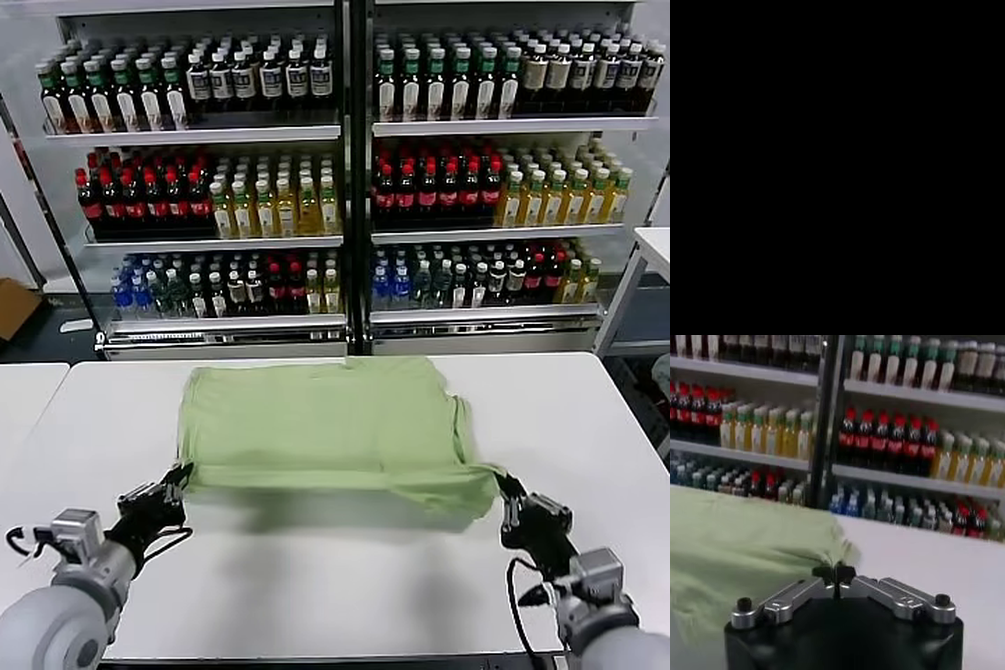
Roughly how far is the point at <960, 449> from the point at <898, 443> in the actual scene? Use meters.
0.26 metres
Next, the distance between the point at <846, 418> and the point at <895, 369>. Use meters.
0.27 metres
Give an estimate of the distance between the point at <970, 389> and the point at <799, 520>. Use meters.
1.03 metres
